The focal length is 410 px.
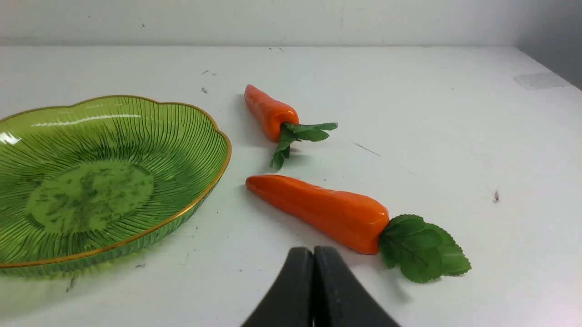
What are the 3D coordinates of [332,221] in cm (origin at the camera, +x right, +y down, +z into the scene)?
(3.2, 4.0, 31.5)

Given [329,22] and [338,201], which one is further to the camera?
[329,22]

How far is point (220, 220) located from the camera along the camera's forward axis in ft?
1.112

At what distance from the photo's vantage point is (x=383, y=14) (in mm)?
691

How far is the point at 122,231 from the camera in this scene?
326 mm

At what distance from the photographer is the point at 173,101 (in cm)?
52.8

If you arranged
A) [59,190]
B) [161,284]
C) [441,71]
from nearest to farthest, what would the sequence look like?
[161,284]
[59,190]
[441,71]

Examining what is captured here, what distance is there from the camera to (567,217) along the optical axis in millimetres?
367

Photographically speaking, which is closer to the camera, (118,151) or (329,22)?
(118,151)

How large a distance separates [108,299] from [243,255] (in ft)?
0.312

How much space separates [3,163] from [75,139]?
6.5 centimetres

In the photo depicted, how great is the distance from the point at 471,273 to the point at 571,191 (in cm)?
17.4

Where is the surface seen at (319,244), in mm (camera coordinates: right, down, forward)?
(23, 59, 323)

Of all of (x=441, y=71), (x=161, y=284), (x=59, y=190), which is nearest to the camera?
(x=161, y=284)

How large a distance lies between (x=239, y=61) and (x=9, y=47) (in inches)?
14.56

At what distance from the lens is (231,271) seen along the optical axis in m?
0.298

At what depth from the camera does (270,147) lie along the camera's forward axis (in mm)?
439

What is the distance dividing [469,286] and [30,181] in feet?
1.224

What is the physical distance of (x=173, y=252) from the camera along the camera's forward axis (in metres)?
0.309

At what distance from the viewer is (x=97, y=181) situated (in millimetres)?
373

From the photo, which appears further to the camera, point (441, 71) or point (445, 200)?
point (441, 71)

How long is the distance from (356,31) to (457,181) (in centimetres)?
39.9

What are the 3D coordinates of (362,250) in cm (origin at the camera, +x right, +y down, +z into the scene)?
(5.4, 6.2, 31.2)
